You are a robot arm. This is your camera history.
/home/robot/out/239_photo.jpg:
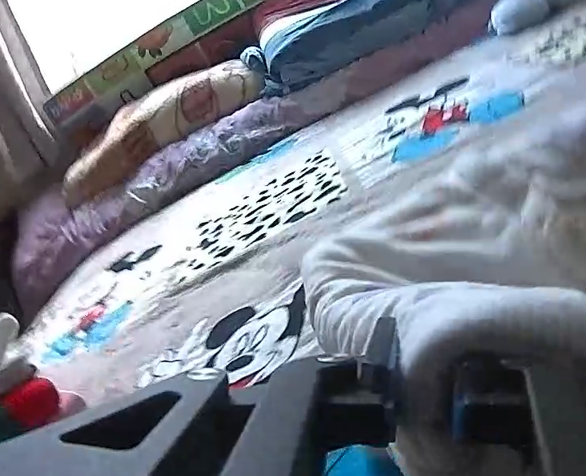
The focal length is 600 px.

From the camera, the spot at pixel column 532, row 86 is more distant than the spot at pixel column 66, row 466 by sixty-one centimetres.
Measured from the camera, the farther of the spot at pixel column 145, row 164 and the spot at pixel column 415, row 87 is the spot at pixel column 145, row 164.
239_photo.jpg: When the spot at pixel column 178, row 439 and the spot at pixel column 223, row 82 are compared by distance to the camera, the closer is the spot at pixel column 178, row 439.
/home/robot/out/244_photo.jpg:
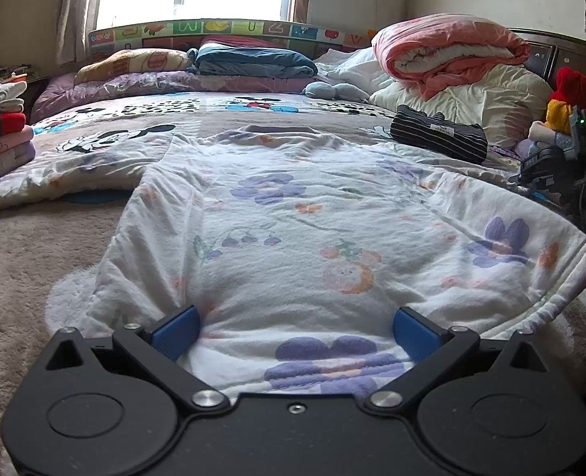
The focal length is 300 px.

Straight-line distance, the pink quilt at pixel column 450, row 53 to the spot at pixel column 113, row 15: one hundred seventy-five centimetres.
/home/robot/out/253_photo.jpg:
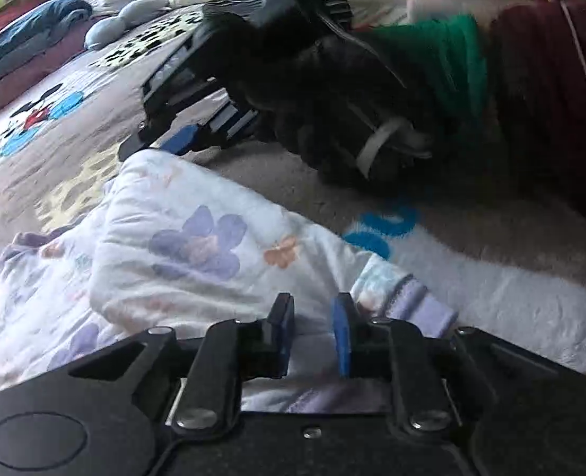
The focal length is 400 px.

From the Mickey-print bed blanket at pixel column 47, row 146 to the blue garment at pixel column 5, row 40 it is eighty-two centimetres.
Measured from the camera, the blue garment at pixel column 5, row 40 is eighty-five centimetres away.
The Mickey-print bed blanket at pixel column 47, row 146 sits forty-five centimetres from the camera.
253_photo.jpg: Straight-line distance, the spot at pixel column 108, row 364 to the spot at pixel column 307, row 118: eighteen centimetres.
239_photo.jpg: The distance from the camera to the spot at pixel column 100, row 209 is one hundred forty centimetres.
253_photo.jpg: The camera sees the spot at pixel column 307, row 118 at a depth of twenty-two centimetres.
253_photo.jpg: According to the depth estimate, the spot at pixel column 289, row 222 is seventeen centimetres from the camera.
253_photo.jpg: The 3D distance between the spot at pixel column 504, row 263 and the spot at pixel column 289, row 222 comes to eleven centimetres.
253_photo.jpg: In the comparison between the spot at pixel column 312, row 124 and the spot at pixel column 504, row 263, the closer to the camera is the spot at pixel column 504, row 263.
